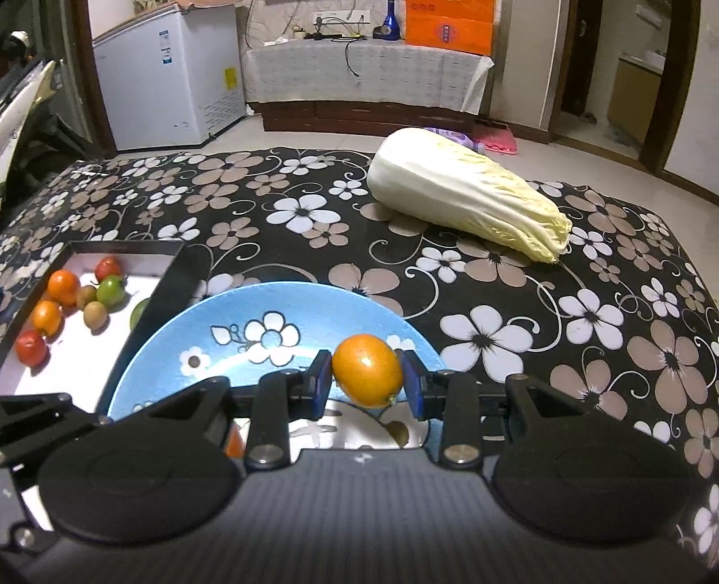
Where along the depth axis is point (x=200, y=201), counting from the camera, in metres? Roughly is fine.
0.37 metres
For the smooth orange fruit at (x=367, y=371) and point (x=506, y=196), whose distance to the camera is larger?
point (x=506, y=196)
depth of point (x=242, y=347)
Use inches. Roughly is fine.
8 inches
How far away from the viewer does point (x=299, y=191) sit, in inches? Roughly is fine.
15 inches
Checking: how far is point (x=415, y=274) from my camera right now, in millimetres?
279 millimetres
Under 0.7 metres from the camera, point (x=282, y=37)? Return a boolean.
false
